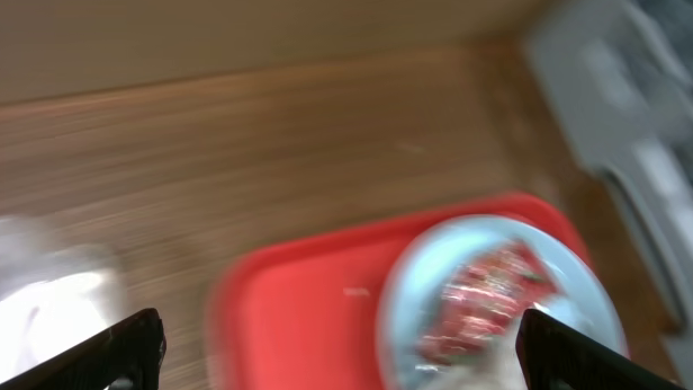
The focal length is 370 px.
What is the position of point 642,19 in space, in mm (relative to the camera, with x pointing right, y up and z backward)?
(230, 136, -283)

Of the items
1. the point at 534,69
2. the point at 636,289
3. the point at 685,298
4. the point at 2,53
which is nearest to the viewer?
the point at 2,53

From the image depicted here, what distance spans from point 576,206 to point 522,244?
0.260 feet

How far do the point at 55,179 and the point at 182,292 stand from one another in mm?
139

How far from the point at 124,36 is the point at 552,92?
38.7 centimetres

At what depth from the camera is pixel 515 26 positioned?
0.39 meters

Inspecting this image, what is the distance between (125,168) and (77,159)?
39 millimetres

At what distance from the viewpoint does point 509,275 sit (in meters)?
0.29

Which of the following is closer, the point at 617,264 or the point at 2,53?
the point at 2,53

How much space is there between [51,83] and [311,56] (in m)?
0.22

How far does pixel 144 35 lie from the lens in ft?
0.91

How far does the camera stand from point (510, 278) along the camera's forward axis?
288 mm

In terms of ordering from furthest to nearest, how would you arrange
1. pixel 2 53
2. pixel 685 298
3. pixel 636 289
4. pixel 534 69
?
1. pixel 534 69
2. pixel 636 289
3. pixel 685 298
4. pixel 2 53

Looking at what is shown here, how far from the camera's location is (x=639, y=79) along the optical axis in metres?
0.29

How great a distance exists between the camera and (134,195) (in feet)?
0.95

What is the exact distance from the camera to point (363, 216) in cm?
30.8

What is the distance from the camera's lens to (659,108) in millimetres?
279

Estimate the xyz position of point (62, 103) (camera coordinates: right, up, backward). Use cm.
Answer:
(-24.3, 7.9, -30.8)

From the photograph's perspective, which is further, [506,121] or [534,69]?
[534,69]

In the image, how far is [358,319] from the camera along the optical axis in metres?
0.28

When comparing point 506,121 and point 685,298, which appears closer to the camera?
point 685,298

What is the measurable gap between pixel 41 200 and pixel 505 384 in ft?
1.21

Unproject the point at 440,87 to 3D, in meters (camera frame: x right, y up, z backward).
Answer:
(0.093, 0.106, -0.362)
